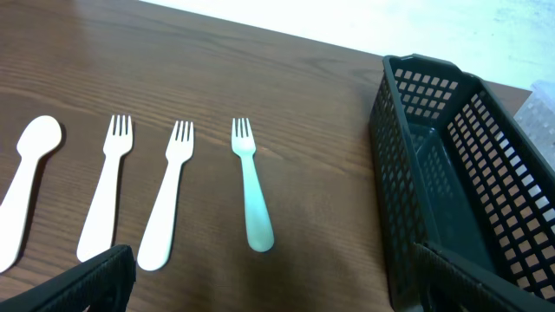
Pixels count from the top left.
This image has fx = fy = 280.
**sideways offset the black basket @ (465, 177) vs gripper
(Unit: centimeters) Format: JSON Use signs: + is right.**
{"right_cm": 21.1}

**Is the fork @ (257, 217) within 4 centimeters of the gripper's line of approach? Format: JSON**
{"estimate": false}

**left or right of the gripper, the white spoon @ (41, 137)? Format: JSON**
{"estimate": "left"}

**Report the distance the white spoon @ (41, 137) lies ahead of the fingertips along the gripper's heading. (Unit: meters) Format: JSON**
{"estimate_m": 0.182}

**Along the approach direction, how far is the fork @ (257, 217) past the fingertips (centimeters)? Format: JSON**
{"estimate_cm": 13.3}

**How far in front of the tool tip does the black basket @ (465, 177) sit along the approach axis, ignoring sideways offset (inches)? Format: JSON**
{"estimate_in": 8.0}

